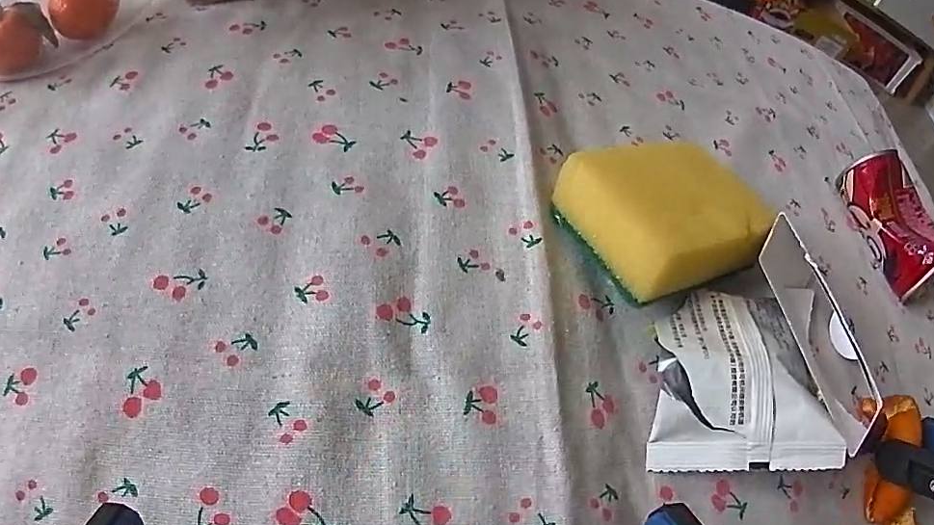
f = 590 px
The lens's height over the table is 6.9 in.
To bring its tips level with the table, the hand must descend 1.7 in.
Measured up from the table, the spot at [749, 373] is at 0.9 in.
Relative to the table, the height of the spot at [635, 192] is 1.2 in.
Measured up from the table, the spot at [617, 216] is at 1.1 in.
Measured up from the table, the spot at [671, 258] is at 1.2 in.
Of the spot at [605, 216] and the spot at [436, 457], the spot at [605, 216] is higher.
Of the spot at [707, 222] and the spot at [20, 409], the spot at [20, 409] is lower.
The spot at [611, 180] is 1.2 in above the table.
